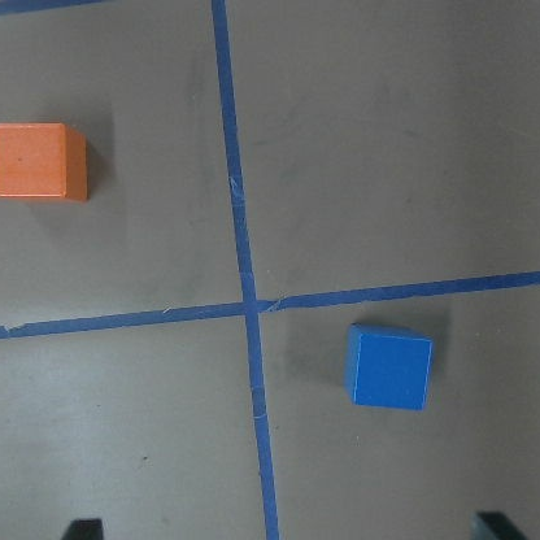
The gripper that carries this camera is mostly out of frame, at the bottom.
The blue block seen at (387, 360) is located 10.1 in from the end effector's fingertips.
